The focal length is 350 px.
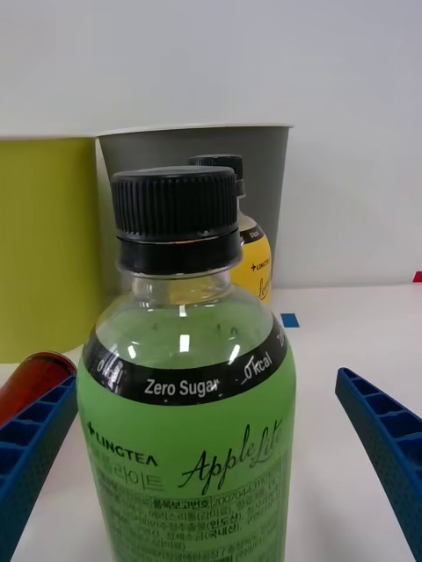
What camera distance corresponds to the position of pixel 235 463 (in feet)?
0.252

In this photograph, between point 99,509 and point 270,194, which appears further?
point 270,194

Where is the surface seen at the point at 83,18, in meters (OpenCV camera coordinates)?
(-0.145, -0.302, 0.391)

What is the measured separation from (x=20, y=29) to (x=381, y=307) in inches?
22.14

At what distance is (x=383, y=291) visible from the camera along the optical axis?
51.6 cm

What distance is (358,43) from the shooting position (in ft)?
1.332

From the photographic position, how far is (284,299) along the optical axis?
0.506 metres

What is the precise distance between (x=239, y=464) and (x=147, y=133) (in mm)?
265

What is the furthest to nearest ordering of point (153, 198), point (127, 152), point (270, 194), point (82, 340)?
point (82, 340), point (270, 194), point (127, 152), point (153, 198)

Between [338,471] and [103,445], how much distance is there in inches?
8.55

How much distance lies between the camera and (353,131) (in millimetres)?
447

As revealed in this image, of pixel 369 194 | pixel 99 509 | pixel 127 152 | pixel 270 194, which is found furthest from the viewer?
pixel 369 194

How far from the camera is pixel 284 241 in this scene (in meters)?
0.513

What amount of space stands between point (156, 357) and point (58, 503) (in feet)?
0.709

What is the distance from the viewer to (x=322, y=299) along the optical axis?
1.633 feet

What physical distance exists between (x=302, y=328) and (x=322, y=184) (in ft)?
0.672

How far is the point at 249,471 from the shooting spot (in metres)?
0.080

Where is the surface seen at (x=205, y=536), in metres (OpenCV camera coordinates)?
(-0.001, 0.063, 0.084)

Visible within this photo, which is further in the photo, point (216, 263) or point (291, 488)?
point (291, 488)

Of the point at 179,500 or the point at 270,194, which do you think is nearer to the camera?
the point at 179,500

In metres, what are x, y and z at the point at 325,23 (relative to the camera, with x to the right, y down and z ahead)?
(0.135, -0.301, 0.397)

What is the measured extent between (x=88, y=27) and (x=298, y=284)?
43.6 centimetres

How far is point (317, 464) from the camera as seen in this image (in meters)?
0.244
